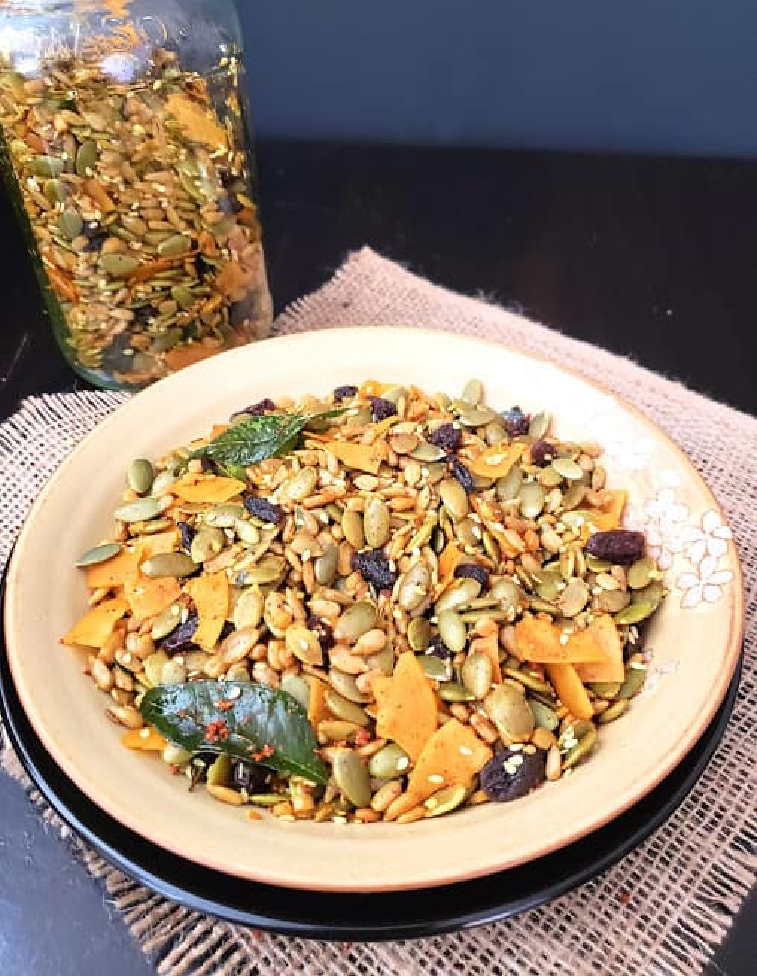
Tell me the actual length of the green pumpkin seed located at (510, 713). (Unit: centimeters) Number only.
1.3

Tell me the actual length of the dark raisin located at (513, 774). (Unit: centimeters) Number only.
1.5

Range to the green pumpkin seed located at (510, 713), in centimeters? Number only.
31.9

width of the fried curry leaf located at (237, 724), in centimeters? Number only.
1.6

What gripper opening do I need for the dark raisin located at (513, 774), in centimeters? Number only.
1.0

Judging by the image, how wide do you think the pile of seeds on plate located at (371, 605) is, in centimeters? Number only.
13.7

